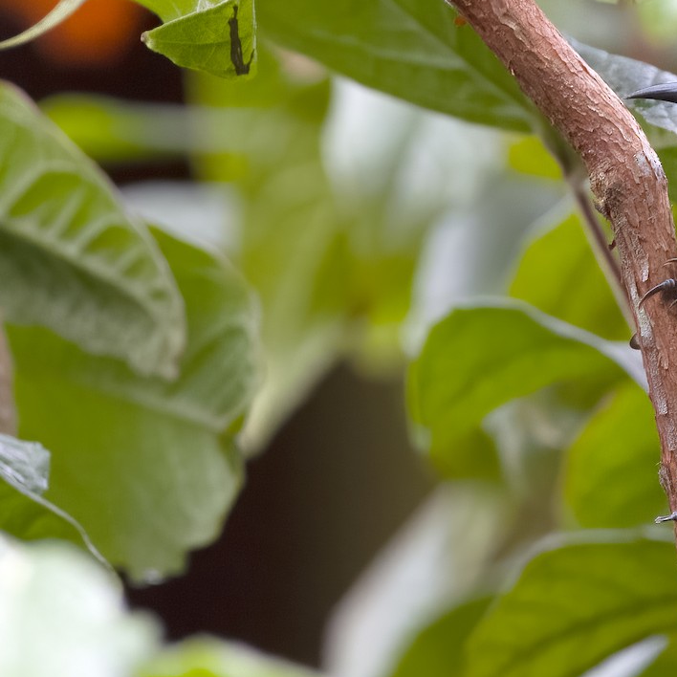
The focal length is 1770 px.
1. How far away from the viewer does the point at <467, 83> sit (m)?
Approx. 0.285 meters.
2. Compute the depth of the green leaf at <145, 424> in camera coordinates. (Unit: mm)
Approx. 311 millimeters.
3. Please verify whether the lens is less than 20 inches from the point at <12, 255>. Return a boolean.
True
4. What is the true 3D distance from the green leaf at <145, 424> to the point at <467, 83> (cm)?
Approx. 8.5 centimeters.
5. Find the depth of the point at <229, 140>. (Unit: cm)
Approx. 46.9 centimeters.
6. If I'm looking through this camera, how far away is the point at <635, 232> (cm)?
Approx. 24.5 centimeters.
